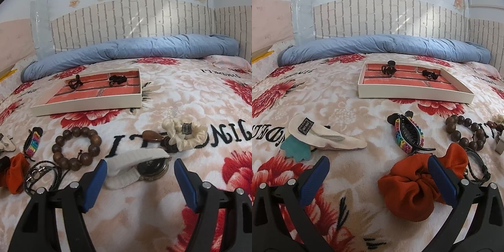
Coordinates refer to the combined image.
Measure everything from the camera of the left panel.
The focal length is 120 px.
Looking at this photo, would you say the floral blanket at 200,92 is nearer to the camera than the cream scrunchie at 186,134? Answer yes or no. no
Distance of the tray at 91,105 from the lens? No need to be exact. It's roughly 28 cm from the lens.
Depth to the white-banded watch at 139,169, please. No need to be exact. Its depth is about 15 cm.
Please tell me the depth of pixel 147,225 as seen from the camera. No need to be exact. That's 9 cm.
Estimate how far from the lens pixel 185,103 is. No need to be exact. I'd say 26 cm.
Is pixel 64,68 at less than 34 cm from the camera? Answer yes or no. no
